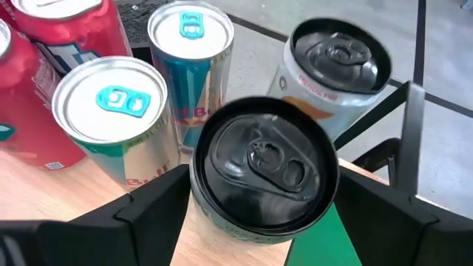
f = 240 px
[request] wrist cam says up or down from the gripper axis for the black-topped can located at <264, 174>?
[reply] up
